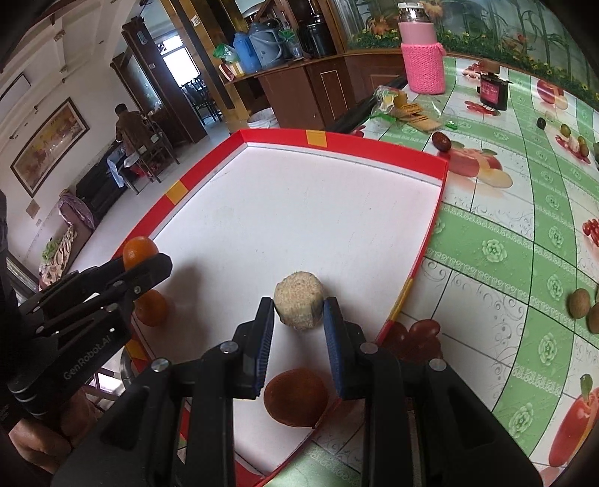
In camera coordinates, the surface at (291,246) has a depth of 17.3 cm.
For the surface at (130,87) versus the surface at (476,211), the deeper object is the surface at (130,87).
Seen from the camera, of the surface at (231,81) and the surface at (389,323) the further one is the surface at (231,81).
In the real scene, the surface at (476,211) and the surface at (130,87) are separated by 522.9 cm, point to point.
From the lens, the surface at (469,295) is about 11.5 cm away.
